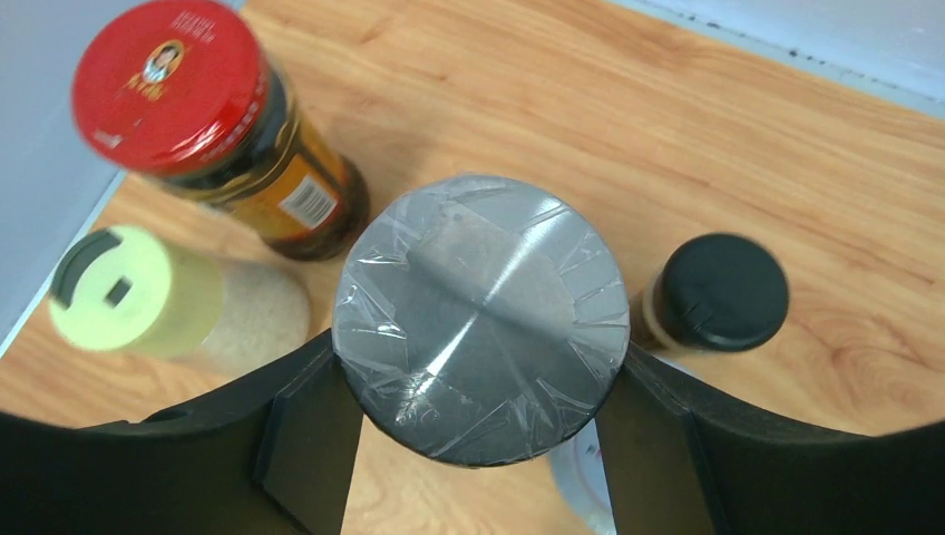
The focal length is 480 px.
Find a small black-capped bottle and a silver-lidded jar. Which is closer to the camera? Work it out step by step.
Small black-capped bottle: pixel (719, 292), depth ≈ 15.7 cm
Silver-lidded jar: pixel (479, 317), depth ≈ 10.7 cm
Compare the depths: 10.7 < 15.7
Closer: silver-lidded jar
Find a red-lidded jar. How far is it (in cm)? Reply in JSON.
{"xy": [173, 89], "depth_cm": 15.5}
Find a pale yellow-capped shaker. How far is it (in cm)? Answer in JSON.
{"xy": [123, 292], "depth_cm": 17.1}
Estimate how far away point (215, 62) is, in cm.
15.6
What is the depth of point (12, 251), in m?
0.315
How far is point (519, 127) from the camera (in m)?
0.292
